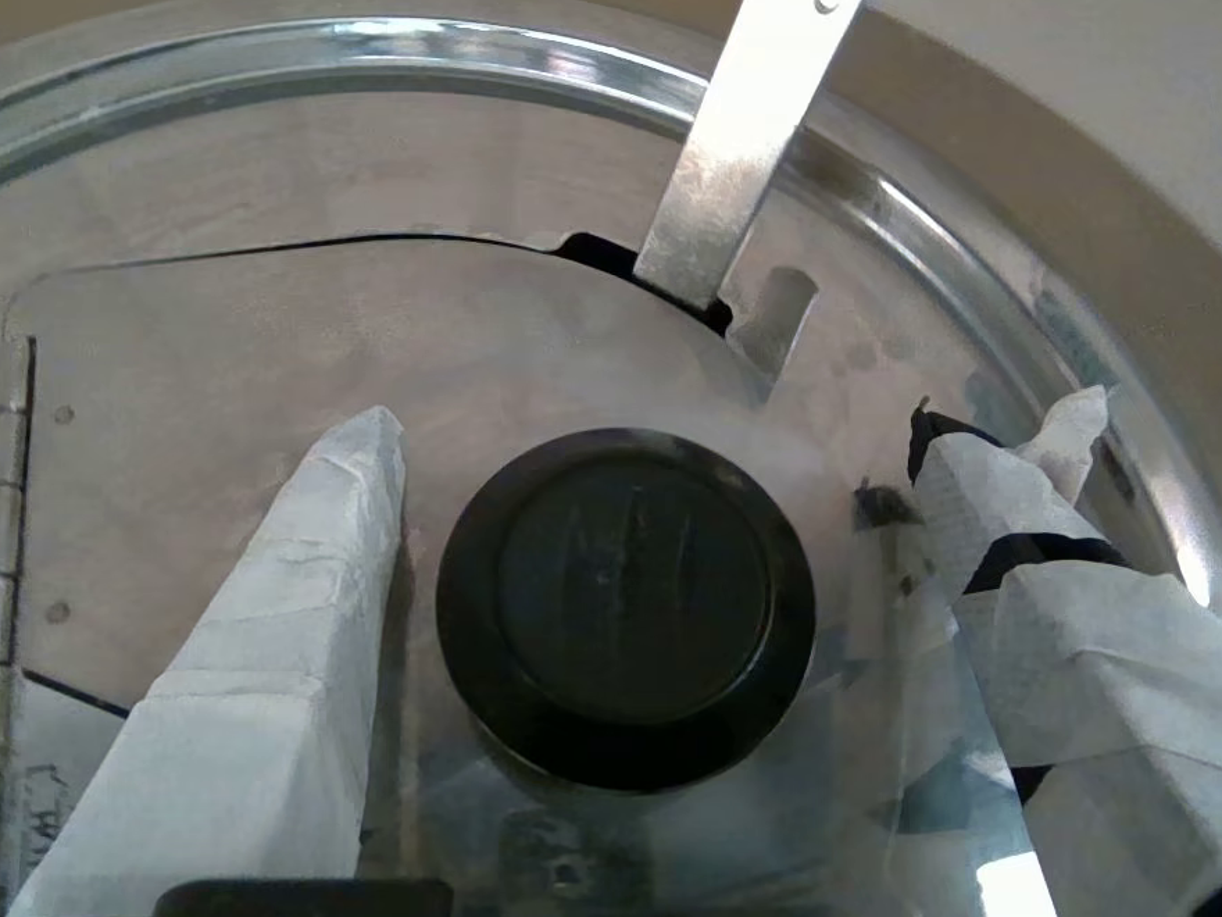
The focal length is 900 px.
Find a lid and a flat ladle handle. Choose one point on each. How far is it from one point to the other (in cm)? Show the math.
Lid: at (227, 354), depth ≈ 13.1 cm
Flat ladle handle: at (747, 132), depth ≈ 13.2 cm
Offset across the image ≈ 8.4 cm
Depth offset = 13.2 - 13.1 = 0.1 cm
Straight-line distance = √(offset across the image² + depth offset²) = √(8.4² + 0.1²) = 8.4 cm
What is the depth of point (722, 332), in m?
0.145
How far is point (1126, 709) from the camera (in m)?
0.075
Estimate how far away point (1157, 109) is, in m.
0.181
